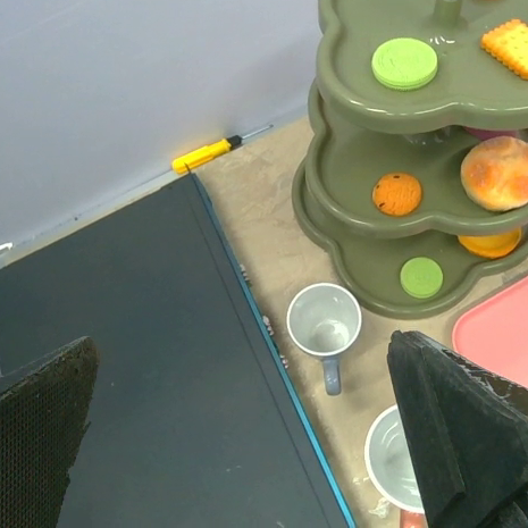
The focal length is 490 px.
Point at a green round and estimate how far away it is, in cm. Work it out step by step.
Pixel: (420, 275)
Edge pixels: (400, 277), (442, 277)
Span in pixels = 442 - 400 = 42 px
Physical span ≈ 4.4 cm
Depth = focal length · physical span / span in pixels = 490 · 4.4 / 42 = 51.3 cm
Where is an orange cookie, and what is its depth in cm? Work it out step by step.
Pixel: (397, 192)
Edge pixels: (373, 194), (421, 194)
Span in pixels = 421 - 373 = 48 px
Physical span ≈ 4.1 cm
Depth = focal length · physical span / span in pixels = 490 · 4.1 / 48 = 41.9 cm
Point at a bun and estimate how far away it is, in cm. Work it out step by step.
Pixel: (504, 169)
Edge pixels: (493, 139), (516, 207)
Span in pixels = √((516 - 493)² + (207 - 139)²) = 72 px
Physical span ≈ 5.9 cm
Depth = focal length · physical span / span in pixels = 490 · 5.9 / 72 = 40.2 cm
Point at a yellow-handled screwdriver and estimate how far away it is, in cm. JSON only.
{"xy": [197, 158], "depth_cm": 65.7}
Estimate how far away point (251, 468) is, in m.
0.453
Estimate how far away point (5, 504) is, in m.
0.094
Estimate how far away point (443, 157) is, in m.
0.433
